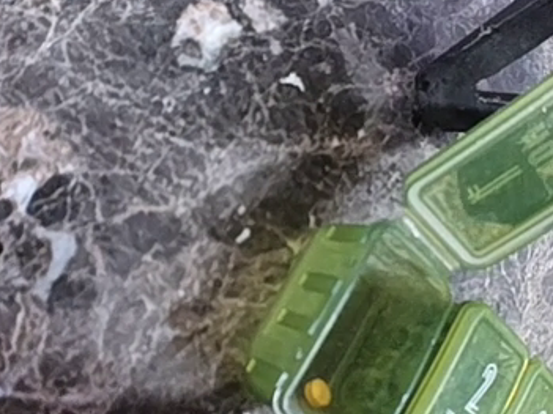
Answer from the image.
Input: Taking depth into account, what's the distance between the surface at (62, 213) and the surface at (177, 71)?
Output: approx 3.4 cm
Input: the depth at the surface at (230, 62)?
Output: About 10.6 cm.
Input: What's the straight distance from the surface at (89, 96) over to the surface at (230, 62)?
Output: Somewhere around 3.1 cm.
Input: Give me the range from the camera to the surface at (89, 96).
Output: Somewhere near 8.8 cm.
